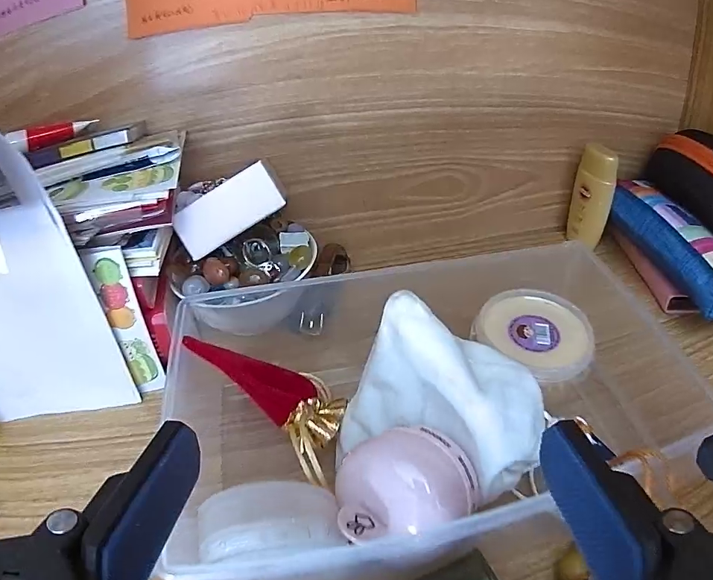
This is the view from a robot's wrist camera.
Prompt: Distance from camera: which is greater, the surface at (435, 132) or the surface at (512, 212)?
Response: the surface at (512, 212)

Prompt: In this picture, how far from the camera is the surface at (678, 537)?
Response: approx. 2.2in

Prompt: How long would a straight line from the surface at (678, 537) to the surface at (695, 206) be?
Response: approx. 15.5in

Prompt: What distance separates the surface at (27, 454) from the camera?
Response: approx. 9.5in

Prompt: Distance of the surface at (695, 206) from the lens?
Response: approx. 13.0in

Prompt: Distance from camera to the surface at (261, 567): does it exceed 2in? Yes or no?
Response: yes

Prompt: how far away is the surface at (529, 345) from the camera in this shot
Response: approx. 8.8in

